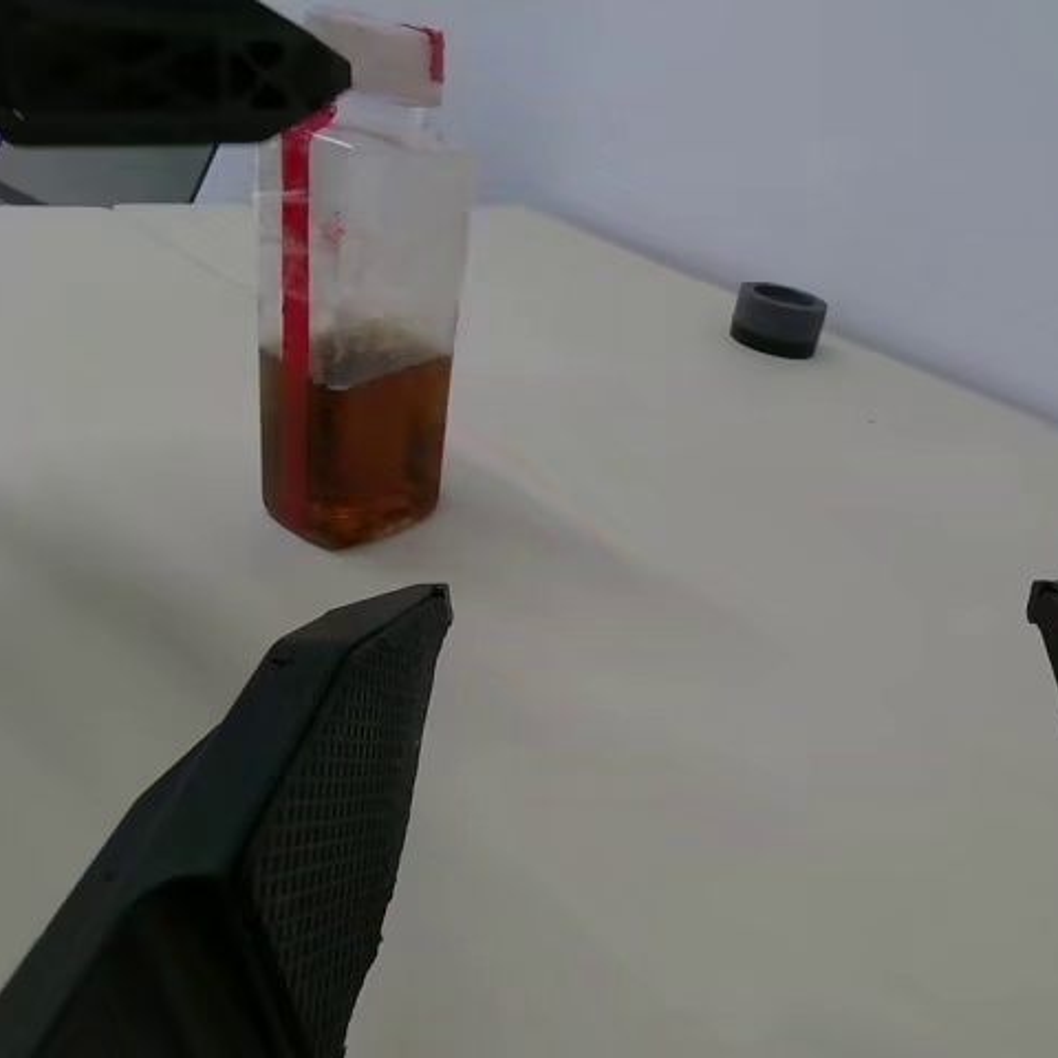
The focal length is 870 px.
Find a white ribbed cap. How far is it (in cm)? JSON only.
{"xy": [397, 60], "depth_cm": 23.0}
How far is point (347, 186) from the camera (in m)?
0.238
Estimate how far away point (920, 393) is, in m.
0.596
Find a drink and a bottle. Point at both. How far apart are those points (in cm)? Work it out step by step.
Drink: pixel (364, 483), depth ≈ 28.7 cm
Bottle: pixel (364, 188), depth ≈ 24.1 cm
Gap in the image plane ≈ 8.2 cm
Depth gap = 28.7 - 24.1 = 4.6 cm
Distance = √(gap in the image plane² + depth gap²) = √(8.2² + 4.6²) = 9.4 cm
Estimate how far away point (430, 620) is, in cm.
9.5
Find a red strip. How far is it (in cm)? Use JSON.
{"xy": [296, 219], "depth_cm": 24.0}
